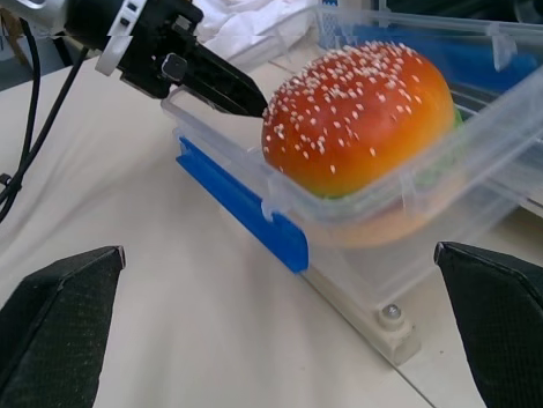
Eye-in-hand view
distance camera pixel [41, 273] 3.1 in.
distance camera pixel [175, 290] 11.7 in.
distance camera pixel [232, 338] 10.3 in.
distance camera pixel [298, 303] 10.7 in.
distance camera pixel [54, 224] 14.7 in.
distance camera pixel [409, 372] 8.9 in.
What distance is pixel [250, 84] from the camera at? 12.0 in.
